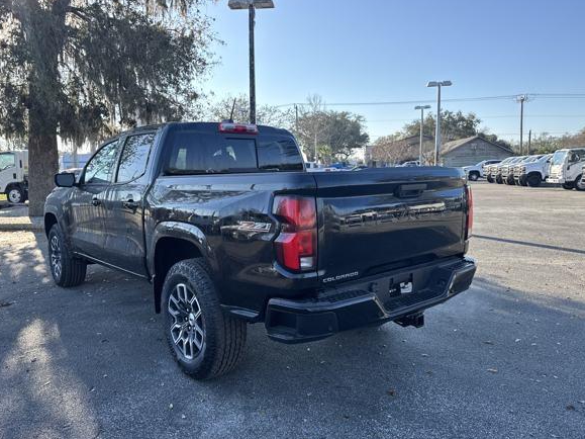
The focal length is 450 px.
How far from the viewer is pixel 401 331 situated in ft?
14.1

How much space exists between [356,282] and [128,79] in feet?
31.8

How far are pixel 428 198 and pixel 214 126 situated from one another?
6.96ft

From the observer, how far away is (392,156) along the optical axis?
64.4 metres

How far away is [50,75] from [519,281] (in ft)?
32.5

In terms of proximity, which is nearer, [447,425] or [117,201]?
[447,425]

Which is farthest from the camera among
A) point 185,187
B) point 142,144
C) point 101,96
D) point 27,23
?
point 101,96

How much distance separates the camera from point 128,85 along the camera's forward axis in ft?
35.3

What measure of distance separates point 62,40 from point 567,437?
11.3 m

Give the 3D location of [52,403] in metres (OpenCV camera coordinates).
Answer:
(-1.63, 1.25, 3.05)

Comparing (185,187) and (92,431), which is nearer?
(92,431)

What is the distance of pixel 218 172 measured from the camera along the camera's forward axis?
420cm

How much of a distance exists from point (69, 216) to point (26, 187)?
49.9 ft

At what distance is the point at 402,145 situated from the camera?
6587cm

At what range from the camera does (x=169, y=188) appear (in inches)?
139

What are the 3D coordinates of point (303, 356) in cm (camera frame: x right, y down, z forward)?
(9, 115, 377)

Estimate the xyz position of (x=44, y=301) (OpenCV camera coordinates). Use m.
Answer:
(-2.93, 0.97, 5.30)

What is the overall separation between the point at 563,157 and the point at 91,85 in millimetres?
22402

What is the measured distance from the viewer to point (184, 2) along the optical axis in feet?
39.9

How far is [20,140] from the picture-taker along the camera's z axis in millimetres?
12529

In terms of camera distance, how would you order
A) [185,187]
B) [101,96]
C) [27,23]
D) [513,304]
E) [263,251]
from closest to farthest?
[263,251] < [185,187] < [513,304] < [27,23] < [101,96]

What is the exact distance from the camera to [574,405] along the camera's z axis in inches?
118

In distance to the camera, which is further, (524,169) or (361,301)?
(524,169)
